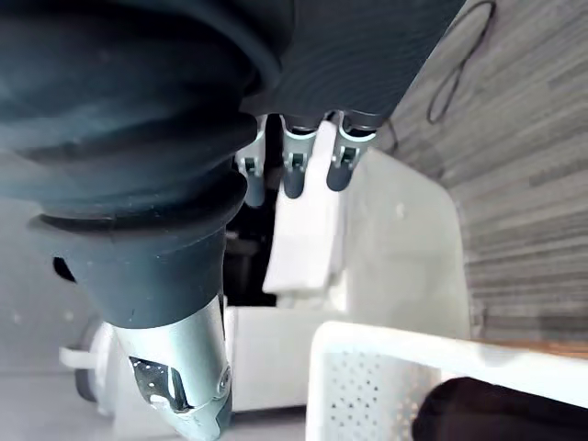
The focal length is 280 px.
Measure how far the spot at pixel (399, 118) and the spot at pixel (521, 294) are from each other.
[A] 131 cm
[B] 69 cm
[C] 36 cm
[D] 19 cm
[B]
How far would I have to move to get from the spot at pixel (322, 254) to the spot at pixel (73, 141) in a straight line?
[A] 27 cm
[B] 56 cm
[B]
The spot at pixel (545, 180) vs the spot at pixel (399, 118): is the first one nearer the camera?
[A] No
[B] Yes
[B]
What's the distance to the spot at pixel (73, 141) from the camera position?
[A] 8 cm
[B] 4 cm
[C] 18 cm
[B]
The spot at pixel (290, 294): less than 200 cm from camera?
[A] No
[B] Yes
[B]
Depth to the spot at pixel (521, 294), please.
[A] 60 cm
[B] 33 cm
[A]
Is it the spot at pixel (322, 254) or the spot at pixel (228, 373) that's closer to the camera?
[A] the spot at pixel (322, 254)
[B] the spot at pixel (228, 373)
[B]
